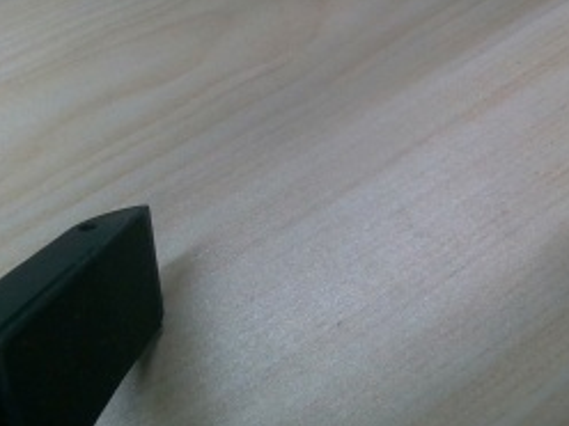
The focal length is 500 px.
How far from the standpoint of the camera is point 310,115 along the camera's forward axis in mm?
141

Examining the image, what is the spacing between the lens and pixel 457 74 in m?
0.14

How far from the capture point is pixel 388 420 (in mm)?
111

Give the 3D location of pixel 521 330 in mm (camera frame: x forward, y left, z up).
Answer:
(114, -57, -28)

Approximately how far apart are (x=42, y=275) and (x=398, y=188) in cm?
8.7

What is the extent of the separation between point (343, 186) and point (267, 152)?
0.075 ft

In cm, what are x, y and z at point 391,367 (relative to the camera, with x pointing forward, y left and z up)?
(11.5, -2.5, -3.6)

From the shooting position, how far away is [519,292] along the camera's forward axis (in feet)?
0.39

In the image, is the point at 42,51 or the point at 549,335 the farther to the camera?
the point at 42,51

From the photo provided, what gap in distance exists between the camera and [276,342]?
120 mm

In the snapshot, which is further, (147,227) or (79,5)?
(79,5)

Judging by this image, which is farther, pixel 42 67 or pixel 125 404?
pixel 42 67

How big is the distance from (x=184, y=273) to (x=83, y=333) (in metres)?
0.06

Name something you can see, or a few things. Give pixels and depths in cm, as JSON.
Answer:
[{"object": "bare wooden table", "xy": [345, 88], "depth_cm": 14.3}]

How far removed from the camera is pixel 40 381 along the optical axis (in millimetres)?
65

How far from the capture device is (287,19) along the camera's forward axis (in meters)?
0.15

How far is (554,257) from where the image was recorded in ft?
0.39

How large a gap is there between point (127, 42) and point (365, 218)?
93 millimetres
